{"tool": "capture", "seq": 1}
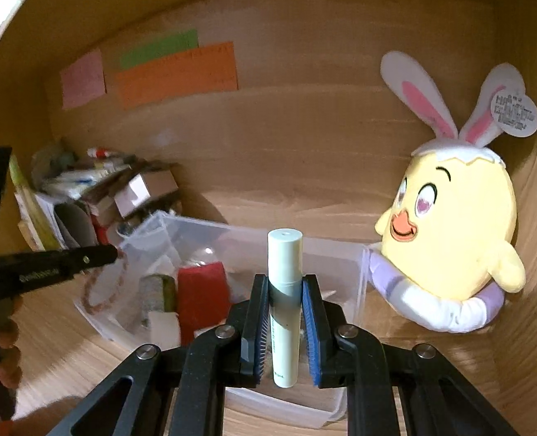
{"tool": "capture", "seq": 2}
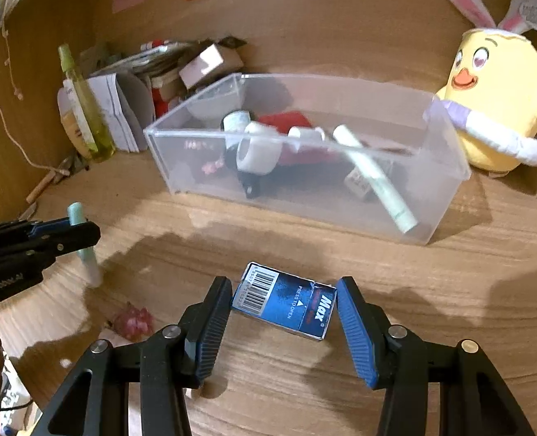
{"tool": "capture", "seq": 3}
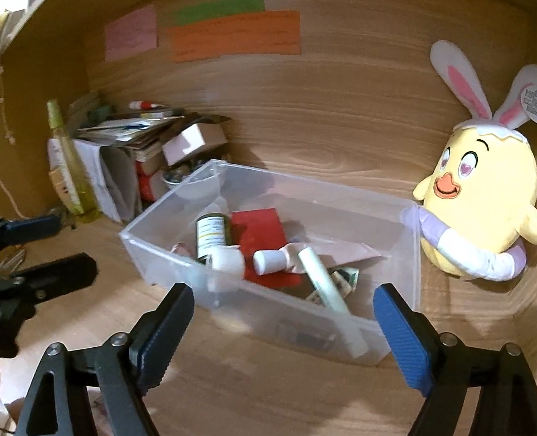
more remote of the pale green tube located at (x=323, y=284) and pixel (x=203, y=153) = pixel (x=203, y=153)
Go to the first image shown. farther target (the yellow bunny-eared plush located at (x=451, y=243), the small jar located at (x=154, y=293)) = small jar
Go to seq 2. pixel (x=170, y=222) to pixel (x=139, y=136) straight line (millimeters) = 189
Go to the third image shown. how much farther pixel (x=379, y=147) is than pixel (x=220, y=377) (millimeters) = 140
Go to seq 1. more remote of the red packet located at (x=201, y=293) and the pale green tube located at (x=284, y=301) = red packet
